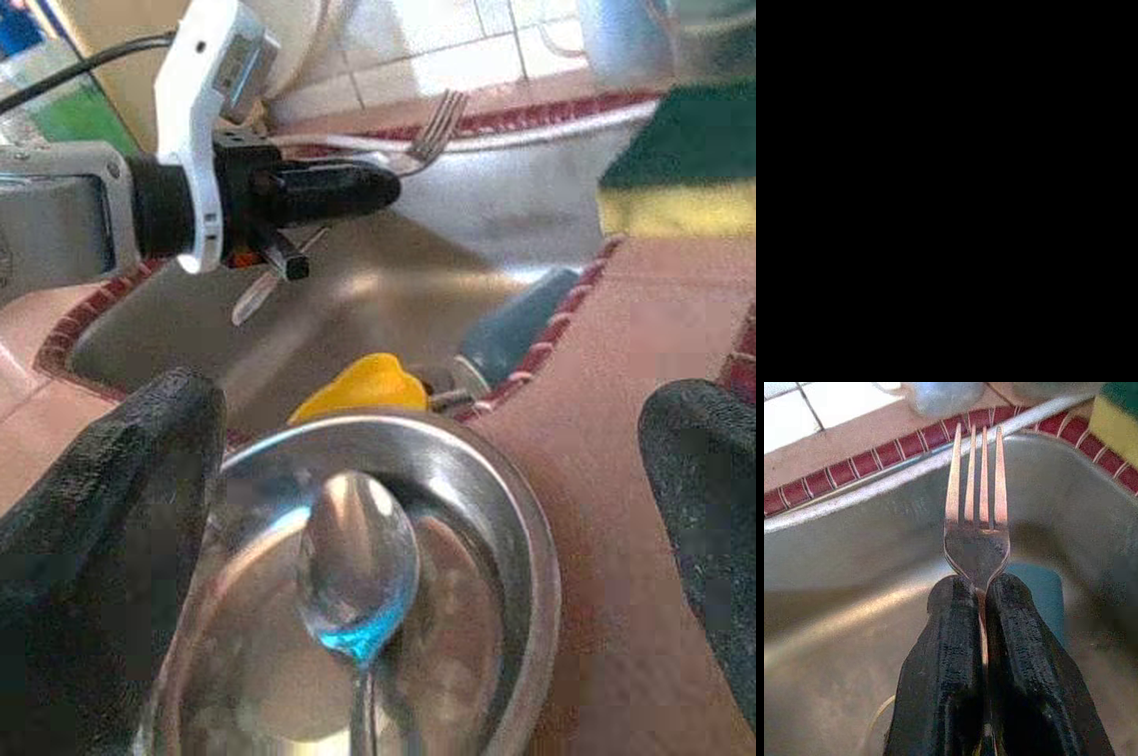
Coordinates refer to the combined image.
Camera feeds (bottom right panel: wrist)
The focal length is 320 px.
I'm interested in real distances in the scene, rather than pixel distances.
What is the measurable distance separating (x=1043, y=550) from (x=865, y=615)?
0.190 meters

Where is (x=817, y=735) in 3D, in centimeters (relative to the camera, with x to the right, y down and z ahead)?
(-12.4, 15.5, 29.2)

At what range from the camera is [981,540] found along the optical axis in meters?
0.111

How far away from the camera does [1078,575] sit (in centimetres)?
26.6

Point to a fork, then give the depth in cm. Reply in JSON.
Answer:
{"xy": [976, 544], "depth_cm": 11.0}

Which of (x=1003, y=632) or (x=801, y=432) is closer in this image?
(x=1003, y=632)

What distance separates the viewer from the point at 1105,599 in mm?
243

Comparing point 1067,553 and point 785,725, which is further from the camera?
point 785,725

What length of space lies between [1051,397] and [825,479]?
0.169 m

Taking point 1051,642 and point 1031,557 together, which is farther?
point 1031,557

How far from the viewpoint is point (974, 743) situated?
6.4 cm

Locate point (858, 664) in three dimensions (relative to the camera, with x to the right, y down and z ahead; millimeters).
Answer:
(-93, 96, 316)

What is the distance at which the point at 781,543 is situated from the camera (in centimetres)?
23.7

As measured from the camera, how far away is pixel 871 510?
0.242 m

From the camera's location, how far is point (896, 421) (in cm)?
25.3

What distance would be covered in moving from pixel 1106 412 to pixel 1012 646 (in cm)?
16.9

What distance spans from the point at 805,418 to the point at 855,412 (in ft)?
0.136

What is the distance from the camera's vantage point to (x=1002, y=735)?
0.068 metres
